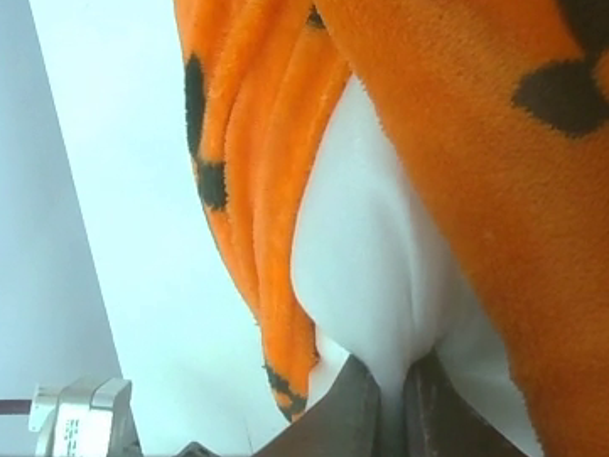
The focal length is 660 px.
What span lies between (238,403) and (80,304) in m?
0.318

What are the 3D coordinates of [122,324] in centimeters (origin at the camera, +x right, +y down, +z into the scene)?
(-19.2, 10.3, 72.7)

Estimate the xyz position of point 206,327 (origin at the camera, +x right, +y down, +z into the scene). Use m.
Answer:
(-0.090, 0.094, 0.629)

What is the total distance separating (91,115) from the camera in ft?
2.329

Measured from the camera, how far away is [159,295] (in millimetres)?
668

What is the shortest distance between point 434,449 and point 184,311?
0.583 m

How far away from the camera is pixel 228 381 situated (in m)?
0.629

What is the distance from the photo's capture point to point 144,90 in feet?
2.119

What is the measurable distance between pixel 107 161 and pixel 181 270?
148mm

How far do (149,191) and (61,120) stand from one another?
0.179m

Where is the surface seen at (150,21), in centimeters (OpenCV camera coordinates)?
(-13.6, -18.6, 62.8)

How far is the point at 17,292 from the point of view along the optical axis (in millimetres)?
799

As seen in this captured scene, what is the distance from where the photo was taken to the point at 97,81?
0.700 meters

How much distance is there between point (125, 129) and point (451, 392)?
611mm

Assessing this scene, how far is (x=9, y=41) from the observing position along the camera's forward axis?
0.811 metres

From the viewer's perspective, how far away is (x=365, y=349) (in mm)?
119

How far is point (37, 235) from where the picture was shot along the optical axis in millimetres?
820

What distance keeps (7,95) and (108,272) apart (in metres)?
0.249
